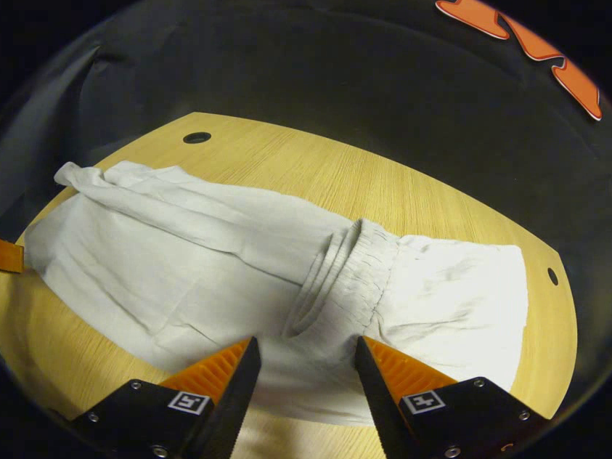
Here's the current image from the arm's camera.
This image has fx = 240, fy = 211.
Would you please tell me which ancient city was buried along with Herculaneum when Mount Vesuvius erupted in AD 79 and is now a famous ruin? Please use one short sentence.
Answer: The city was Pompeii.
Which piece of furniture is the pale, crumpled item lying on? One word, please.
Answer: Table
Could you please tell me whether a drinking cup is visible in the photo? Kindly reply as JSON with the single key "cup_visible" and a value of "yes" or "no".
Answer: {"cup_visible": "no"}
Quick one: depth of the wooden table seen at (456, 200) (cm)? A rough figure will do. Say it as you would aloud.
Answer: forty-one centimetres
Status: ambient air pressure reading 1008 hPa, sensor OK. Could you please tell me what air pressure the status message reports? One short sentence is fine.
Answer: The reported air pressure is 1008 hPa.
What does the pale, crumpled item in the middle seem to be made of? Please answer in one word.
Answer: Fabric
